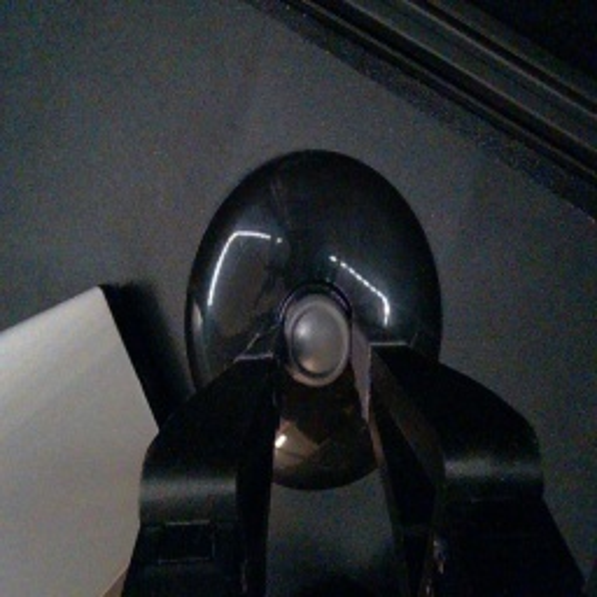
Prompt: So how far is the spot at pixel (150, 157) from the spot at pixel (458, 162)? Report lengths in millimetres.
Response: 158 millimetres

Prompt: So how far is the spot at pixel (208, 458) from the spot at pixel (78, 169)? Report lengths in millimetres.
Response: 171 millimetres

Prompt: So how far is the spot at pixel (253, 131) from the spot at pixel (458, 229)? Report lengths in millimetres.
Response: 112 millimetres

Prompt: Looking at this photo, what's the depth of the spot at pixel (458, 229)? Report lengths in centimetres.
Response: 18.7 centimetres

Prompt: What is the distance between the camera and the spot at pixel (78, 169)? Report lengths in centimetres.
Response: 19.1 centimetres

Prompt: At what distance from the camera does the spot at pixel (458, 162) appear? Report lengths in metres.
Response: 0.185 metres

